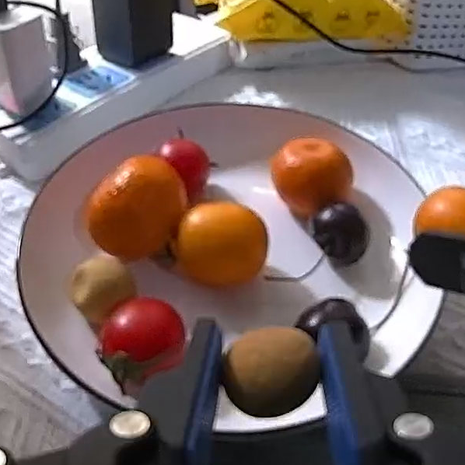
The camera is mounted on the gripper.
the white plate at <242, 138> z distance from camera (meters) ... 0.250
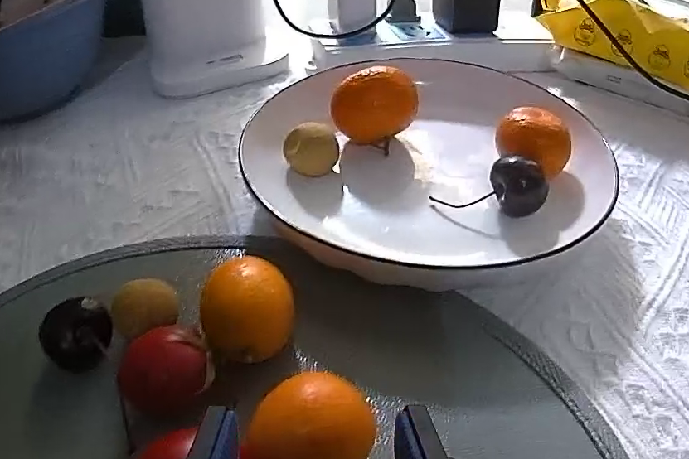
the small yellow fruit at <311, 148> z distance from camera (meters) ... 0.233
